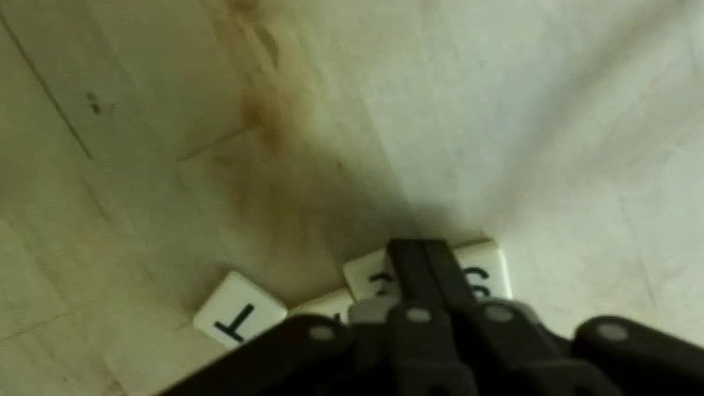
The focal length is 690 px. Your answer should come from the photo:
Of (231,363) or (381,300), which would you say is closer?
(231,363)

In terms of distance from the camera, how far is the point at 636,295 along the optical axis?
0.602 feet

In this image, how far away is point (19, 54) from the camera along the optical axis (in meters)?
0.153

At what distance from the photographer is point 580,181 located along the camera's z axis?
17.1cm

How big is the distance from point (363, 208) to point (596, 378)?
79 millimetres

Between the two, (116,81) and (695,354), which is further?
(116,81)

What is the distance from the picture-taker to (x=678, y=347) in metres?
0.121

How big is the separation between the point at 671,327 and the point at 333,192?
0.315ft

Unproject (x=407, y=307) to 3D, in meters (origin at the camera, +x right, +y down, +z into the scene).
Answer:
(0.010, 0.021, 0.131)

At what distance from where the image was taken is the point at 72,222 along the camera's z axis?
0.169m

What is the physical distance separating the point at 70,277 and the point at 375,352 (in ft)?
0.305

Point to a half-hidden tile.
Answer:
(326, 307)

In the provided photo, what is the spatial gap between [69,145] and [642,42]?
133 mm

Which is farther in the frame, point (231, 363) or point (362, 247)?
point (362, 247)

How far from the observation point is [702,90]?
6.48 inches

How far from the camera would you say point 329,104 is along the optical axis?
16.2 centimetres

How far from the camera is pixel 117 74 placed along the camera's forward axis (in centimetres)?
15.6

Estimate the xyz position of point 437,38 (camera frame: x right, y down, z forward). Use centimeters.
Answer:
(1.9, -3.6, 15.7)
